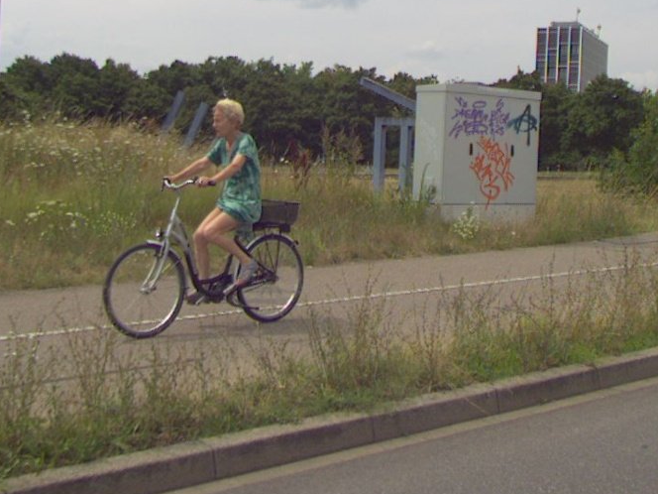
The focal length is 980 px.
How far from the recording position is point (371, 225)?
41.7 ft

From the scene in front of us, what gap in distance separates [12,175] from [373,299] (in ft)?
18.7

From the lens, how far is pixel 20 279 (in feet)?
28.5

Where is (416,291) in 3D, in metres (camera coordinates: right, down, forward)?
(0.79, 0.37, 9.03)

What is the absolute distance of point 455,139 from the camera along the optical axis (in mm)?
14237

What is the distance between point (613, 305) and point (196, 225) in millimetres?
3071

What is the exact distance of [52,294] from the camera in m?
8.28

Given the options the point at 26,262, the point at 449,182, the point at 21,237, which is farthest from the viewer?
the point at 449,182

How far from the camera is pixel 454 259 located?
11198mm

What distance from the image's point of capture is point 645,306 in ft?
25.9

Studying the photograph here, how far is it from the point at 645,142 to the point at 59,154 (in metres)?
12.4

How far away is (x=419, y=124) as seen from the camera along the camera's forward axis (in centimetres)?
1449

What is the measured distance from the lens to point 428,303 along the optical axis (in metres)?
8.51

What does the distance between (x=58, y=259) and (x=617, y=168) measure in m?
15.4

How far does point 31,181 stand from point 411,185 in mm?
5679

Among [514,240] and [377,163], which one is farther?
[377,163]

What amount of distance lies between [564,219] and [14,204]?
7150 millimetres

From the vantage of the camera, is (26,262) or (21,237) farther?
(21,237)

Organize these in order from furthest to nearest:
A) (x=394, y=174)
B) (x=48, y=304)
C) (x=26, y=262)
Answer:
(x=394, y=174)
(x=26, y=262)
(x=48, y=304)

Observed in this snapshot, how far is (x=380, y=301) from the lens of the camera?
27.7 ft

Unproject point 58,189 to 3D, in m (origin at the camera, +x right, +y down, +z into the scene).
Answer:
(-3.27, -0.67, 11.80)

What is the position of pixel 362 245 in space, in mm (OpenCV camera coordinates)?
(375, -26, 11426)

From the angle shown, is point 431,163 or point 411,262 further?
point 431,163
